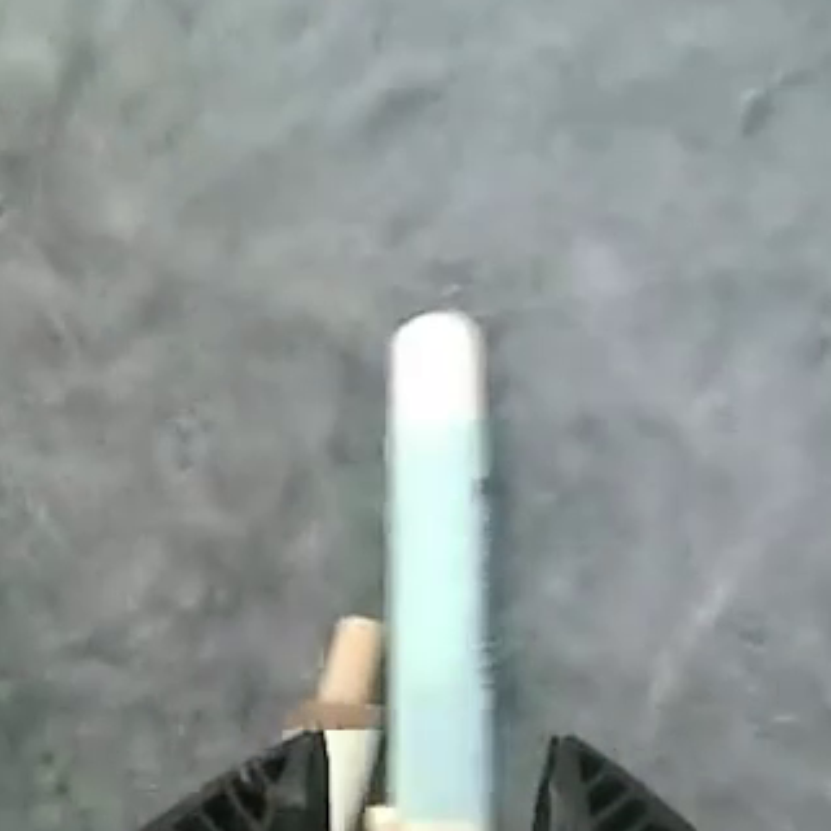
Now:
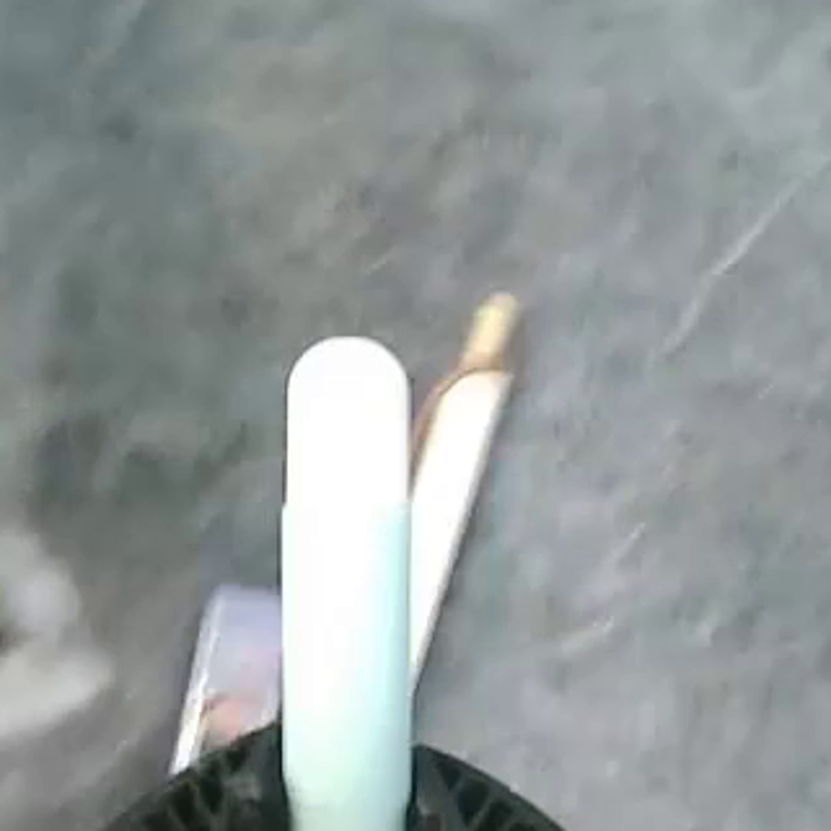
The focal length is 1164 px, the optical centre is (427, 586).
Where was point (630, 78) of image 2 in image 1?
[520, 410]
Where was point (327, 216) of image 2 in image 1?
[118, 603]
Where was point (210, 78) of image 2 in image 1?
out of view
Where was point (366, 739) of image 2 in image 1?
moved
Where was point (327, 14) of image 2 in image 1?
[113, 349]
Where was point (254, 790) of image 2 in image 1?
on the gripper
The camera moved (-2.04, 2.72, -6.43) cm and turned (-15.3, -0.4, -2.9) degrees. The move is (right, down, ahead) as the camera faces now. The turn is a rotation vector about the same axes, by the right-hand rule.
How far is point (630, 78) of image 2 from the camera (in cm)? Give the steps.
In image 1: (520, 410)
Lens distortion: small
Corrected for the turn = (520, 410) rotated by (15.3, 0.4, 2.9) degrees = (554, 76)
Parallax in x = 554 − 630 = -76 px
Pixels from centre = 554 − 427 = 127 px
Depth = (focal length × move right − pixels from centre × move ahead) ÷ parallax = (1164 × (-2.04) − 127 × (-6.43)) ÷ (-76) = (-2374.56 − (-816.61)) ÷ (-76) = -1557.95 ÷ (-76) = 20.5 cm
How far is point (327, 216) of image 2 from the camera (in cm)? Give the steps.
In image 1: (118, 603)
Lens distortion: small
Corrected for the turn = (118, 603) rotated by (15.3, 0.4, 2.9) degrees = (124, 270)
Parallax in x = 124 − 327 = -203 px
Pixels from centre = 124 − 427 = -303 px
Depth = (focal length × move right − pixels from centre × move ahead) ÷ parallax = (1164 × (-2.04) − (-303) × (-6.43)) ÷ (-203) = (-2374.56 − 1948.29) ÷ (-203) = -4322.85 ÷ (-203) = 21.3 cm
